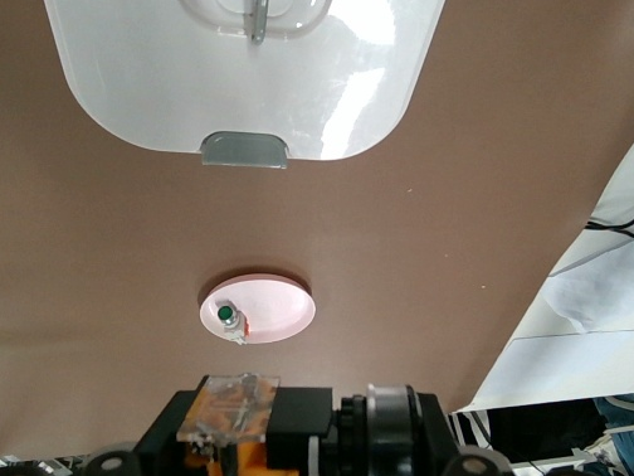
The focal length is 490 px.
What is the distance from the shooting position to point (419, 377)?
1072 millimetres

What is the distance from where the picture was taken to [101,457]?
0.114 meters

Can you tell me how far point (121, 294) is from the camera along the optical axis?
29.10 inches

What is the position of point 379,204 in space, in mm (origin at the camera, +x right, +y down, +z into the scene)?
(83, -44, 650)

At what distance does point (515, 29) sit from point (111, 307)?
0.667m

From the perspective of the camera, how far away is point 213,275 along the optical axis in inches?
28.67

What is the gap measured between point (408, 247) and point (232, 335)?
329mm

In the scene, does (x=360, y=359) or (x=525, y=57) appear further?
(x=360, y=359)

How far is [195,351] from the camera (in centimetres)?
88.7

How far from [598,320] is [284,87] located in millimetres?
903

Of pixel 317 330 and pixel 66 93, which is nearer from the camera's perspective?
pixel 66 93

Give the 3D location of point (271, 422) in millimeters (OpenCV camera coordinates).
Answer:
(-12, 49, 129)

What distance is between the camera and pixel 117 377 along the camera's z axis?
36.63 inches

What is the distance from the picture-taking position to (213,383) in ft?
0.502

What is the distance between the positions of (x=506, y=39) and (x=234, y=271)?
46.6cm

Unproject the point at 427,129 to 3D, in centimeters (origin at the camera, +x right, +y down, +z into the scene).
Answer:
(12.8, -12.7, 56.5)

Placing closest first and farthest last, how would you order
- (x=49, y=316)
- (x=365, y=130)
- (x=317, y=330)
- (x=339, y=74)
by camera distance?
(x=339, y=74), (x=365, y=130), (x=49, y=316), (x=317, y=330)

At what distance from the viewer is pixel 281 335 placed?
0.835m

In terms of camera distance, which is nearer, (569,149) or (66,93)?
(66,93)

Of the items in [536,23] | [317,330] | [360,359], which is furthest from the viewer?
[360,359]

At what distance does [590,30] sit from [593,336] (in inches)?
30.18

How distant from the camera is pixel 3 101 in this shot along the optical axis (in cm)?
48.8

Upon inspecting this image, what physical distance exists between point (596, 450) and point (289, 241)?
204.9 cm
